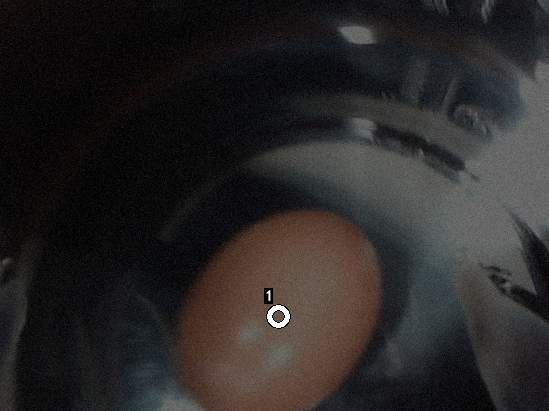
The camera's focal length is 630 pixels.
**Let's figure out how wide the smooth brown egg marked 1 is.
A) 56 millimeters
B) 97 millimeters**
A)

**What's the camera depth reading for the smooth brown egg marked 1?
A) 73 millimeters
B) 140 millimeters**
B)

